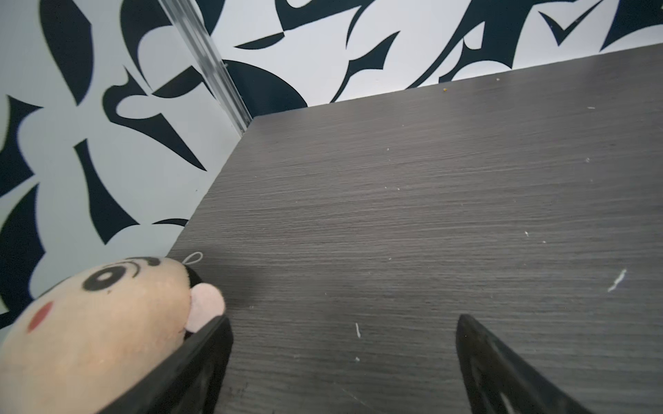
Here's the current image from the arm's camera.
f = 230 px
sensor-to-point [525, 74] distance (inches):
14.3
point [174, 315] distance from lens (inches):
6.4
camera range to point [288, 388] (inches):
6.6
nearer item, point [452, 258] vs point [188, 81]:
point [452, 258]
